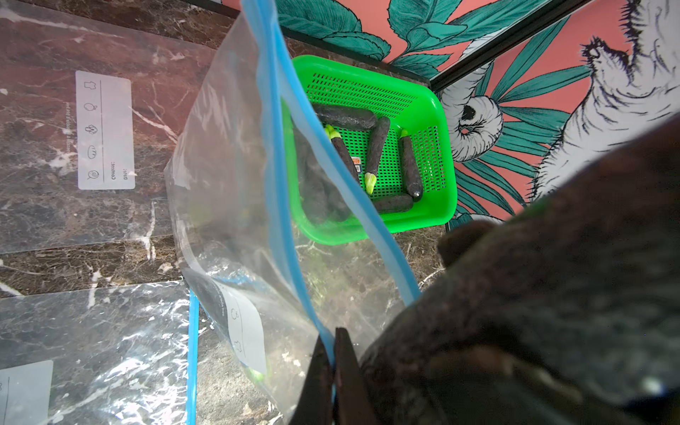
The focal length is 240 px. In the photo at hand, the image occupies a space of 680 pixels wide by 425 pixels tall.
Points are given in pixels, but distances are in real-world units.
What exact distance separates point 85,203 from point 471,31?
2.579ft

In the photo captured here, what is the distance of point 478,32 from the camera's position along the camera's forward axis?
570 millimetres

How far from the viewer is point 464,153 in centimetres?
68.6

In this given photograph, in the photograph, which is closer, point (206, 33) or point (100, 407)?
point (100, 407)

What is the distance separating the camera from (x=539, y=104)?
1.749ft

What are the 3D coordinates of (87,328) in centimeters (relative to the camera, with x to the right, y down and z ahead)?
(-28.3, 13.2, 27.3)

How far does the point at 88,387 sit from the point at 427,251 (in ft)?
1.980

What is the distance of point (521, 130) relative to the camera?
0.565 meters

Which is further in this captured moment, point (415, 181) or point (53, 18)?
point (415, 181)

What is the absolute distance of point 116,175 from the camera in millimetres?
303

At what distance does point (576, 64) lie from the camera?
48.2 cm

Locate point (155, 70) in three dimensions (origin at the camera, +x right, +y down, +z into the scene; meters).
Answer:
(-0.253, -0.181, 0.338)

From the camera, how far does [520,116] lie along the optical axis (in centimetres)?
56.4

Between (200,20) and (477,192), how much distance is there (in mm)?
707

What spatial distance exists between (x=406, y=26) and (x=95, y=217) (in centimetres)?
64.4

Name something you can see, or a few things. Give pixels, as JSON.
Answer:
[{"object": "zip-top bag", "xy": [228, 184]}]

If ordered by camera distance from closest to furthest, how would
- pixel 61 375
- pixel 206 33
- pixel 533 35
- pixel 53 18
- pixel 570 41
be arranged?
pixel 61 375 → pixel 53 18 → pixel 206 33 → pixel 570 41 → pixel 533 35

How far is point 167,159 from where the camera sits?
0.333m
